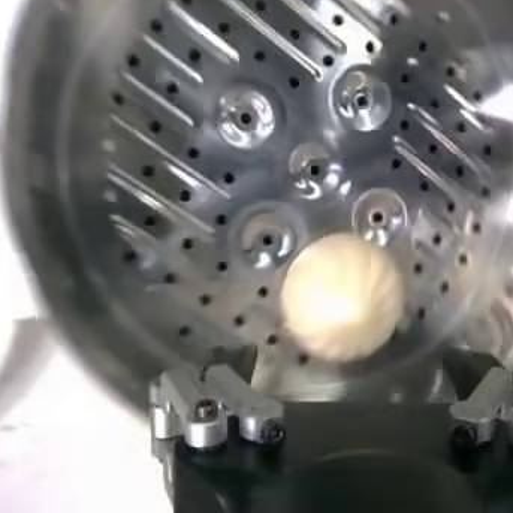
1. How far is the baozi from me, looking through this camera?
Around 27.8 centimetres.
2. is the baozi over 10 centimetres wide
No.
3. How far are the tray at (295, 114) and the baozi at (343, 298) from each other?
Close to 11.4 centimetres.
